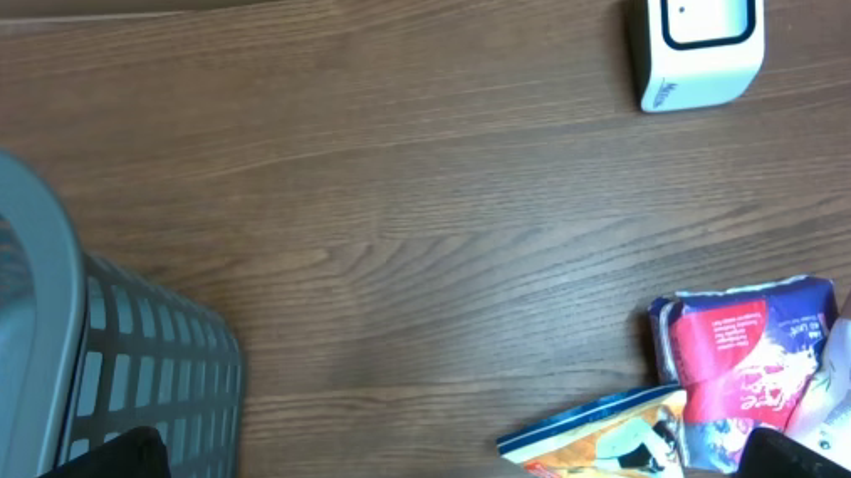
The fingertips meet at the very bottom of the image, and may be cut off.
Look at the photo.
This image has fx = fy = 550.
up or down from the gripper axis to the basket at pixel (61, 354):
down
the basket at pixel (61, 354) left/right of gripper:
left
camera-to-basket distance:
7.7 in
